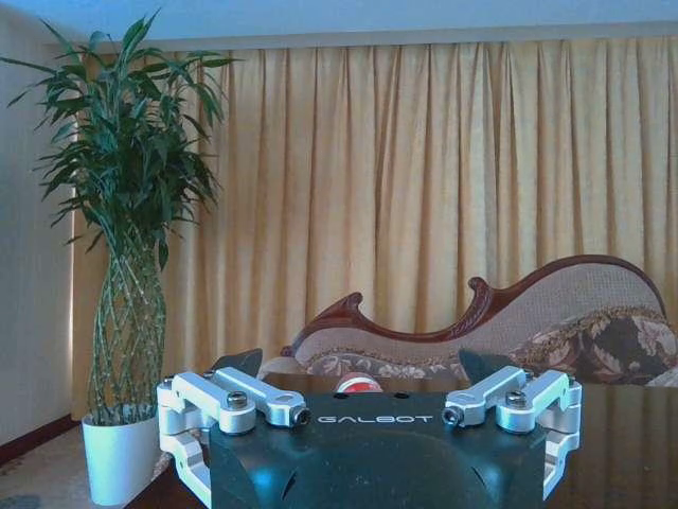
Operator: please estimate depth for point column 410, row 336
Measure in cm. No need to be exact. Don't use digits.
Robot: one hundred ninety-one centimetres
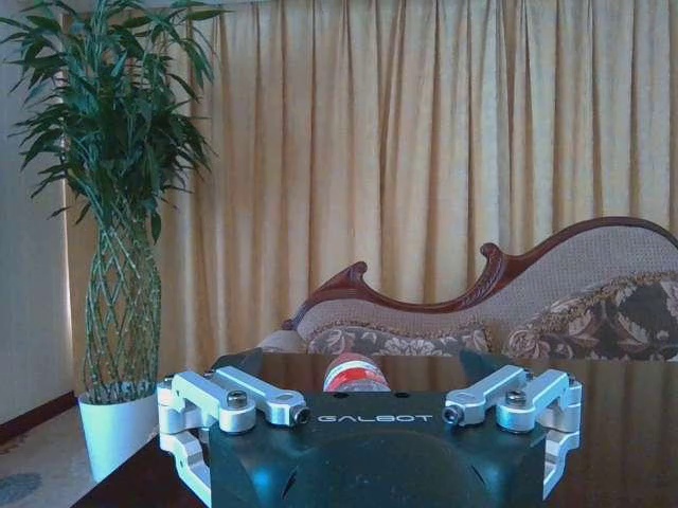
Operator: please estimate depth for point column 301, row 250
Measure in cm. No need to be exact. Don't use digits.
Robot: two hundred thirty-nine centimetres
